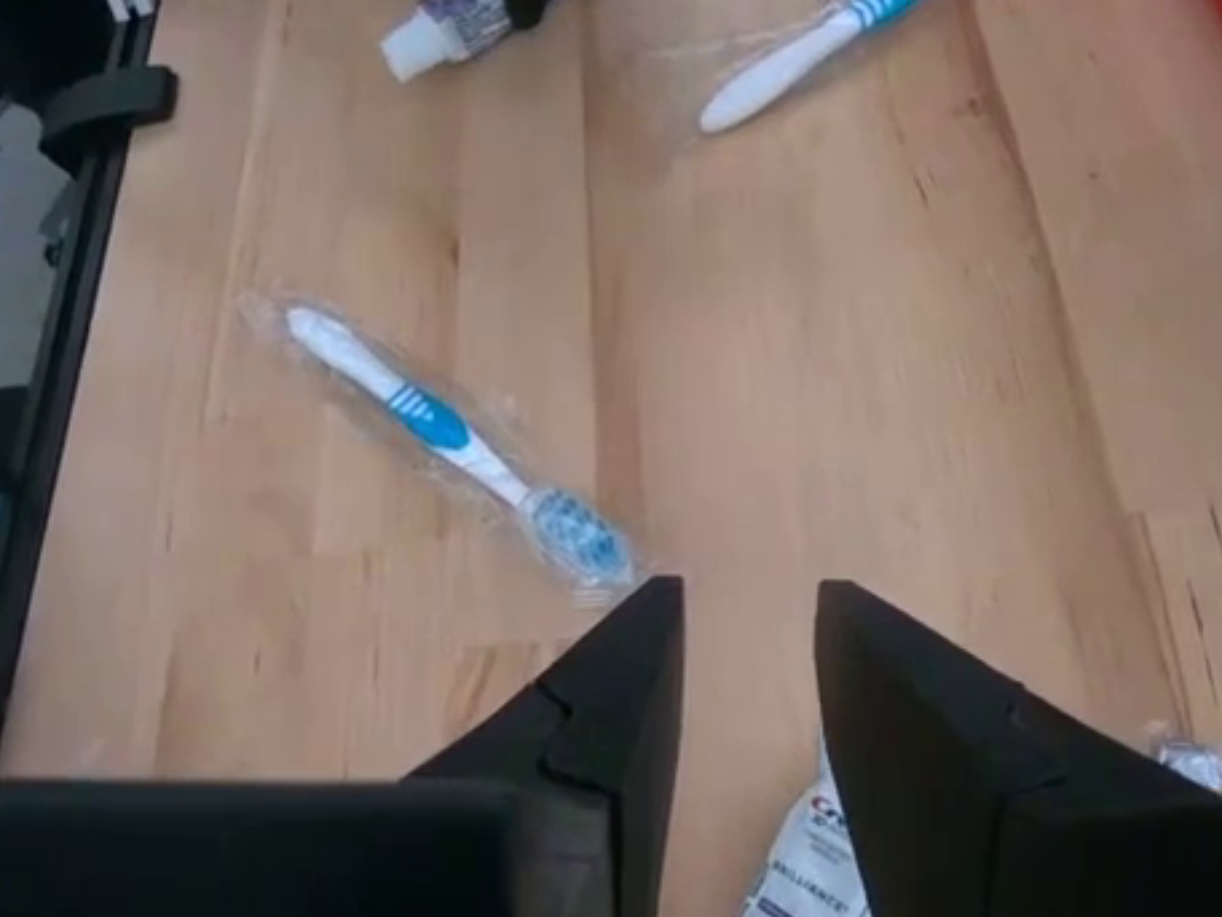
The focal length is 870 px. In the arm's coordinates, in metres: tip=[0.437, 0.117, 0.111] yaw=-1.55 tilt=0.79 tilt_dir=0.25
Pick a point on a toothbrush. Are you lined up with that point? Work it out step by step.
Toothbrush: pixel (773, 79)
Spot straight below the gripper: (837, 722)
Error right in the picture: about -0.006 m
Error up in the picture: about 0.203 m
Picture right, in the arm's axes = (cos(yaw), sin(yaw)) = (cos(-1.55), sin(-1.55)) = (0.021, -1.000)
Picture up, in the arm's axes = (-sin(yaw), cos(yaw)) = (1.000, 0.021)
Move = error right * picture right + error up * picture up = -0.006 * (0.021, -1.000) + 0.203 * (1.000, 0.021) = (0.203, 0.010) m
New position = tip + move = (0.437, 0.117) + (0.203, 0.010) = (0.640, 0.127) m
Distance to move = sqrt(0.203^2 + 0.010^2) = 0.203 m
Lined up (within 0.02 m)? 0.203 >= 0.02, so no
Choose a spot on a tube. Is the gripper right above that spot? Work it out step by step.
Tube: pixel (456, 25)
Spot straight below the gripper: (837, 722)
Error right in the picture: about -0.122 m
Error up in the picture: about 0.251 m
Picture right, in the arm's axes = (cos(yaw), sin(yaw)) = (cos(-1.55), sin(-1.55)) = (0.021, -1.000)
Picture up, in the arm's axes = (-sin(yaw), cos(yaw)) = (1.000, 0.021)
Move = error right * picture right + error up * picture up = -0.122 * (0.021, -1.000) + 0.251 * (1.000, 0.021) = (0.248, 0.127) m
New position = tip + move = (0.437, 0.117) + (0.248, 0.127) = (0.685, 0.244) m
Distance to move = sqrt(0.248^2 + 0.127^2) = 0.279 m
Lined up (within 0.02 m)? 0.279 >= 0.02, so no
